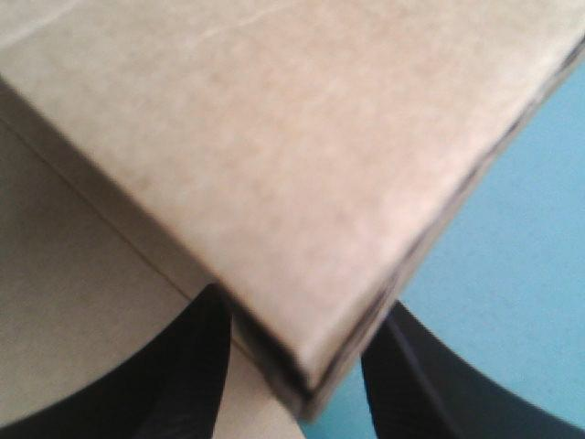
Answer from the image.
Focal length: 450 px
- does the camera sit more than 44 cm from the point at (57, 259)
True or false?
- False
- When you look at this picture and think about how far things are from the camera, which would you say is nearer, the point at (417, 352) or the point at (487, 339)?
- The point at (417, 352)
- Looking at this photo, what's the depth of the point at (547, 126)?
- Approximately 28.7 cm
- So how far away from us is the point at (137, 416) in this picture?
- Approximately 6.3 cm
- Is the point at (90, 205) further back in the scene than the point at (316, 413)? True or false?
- True
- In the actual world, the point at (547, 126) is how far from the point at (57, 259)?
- Approximately 29.7 cm
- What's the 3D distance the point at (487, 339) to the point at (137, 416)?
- Approximately 21.8 cm
